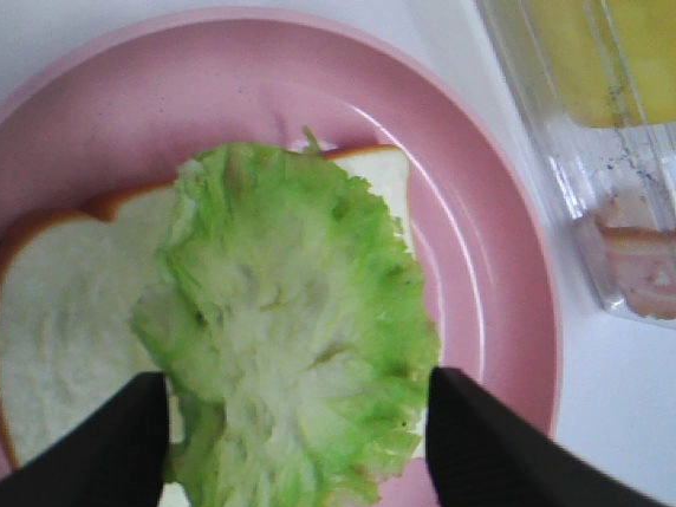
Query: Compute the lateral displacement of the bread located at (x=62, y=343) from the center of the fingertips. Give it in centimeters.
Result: Left 5.6 centimeters.
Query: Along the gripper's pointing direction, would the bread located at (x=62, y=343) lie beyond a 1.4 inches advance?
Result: No.
